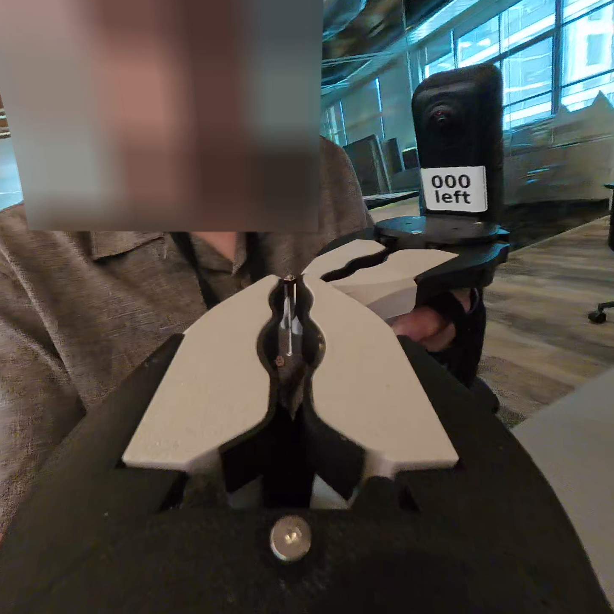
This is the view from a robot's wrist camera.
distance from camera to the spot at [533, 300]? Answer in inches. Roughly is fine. 90 inches
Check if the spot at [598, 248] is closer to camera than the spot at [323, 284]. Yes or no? no
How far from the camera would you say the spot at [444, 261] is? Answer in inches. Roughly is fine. 7 inches
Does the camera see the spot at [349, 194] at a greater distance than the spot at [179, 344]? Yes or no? yes
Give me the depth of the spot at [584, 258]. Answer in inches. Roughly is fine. 111 inches
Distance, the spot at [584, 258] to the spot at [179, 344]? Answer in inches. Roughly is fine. 139 inches
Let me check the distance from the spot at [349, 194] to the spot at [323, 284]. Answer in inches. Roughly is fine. 12 inches
